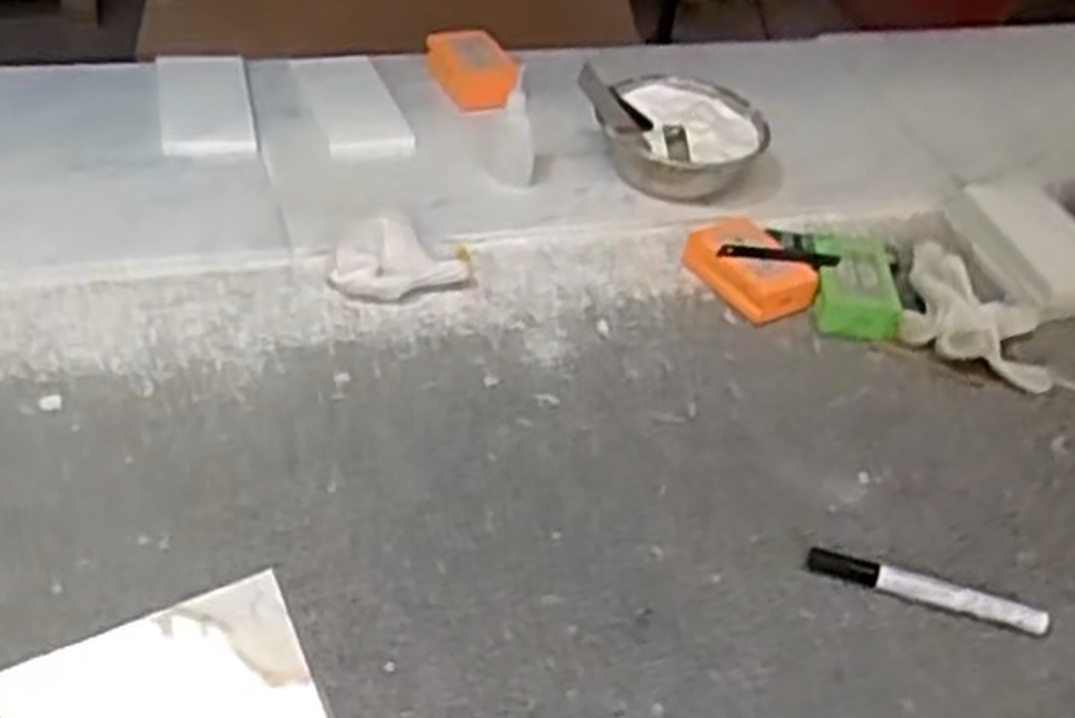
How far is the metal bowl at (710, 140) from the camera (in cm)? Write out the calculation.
Opposite edges: (599, 131), (772, 132)
Actual size ≈ 15.0 cm
Apparent size = √((772 - 599)² + (132 - 131)²) = 173 px
Focal length ≈ 1210 px
Depth = focal length × actual size / apparent size = 1210 × 15.0 / 173 = 104.9 cm
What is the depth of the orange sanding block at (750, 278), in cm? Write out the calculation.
Opposite edges: (696, 228), (802, 312)
Actual size ≈ 10.7 cm
Apparent size = √((802 - 696)² + (312 - 228)²) = 135 px
Depth = focal length × actual size / apparent size = 1210 × 10.7 / 135 = 95.9 cm
